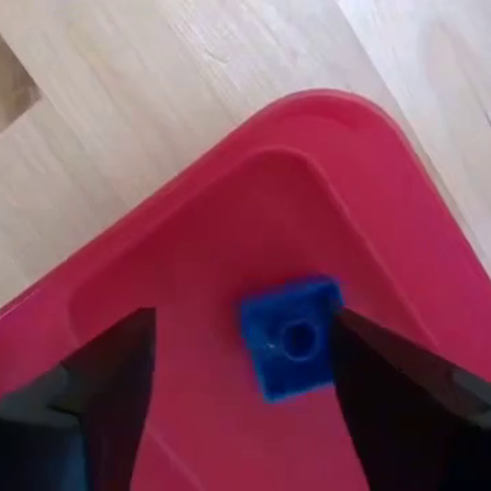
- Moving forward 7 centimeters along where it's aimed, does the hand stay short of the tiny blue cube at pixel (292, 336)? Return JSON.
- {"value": false}
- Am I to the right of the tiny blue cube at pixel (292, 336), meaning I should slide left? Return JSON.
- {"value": false}
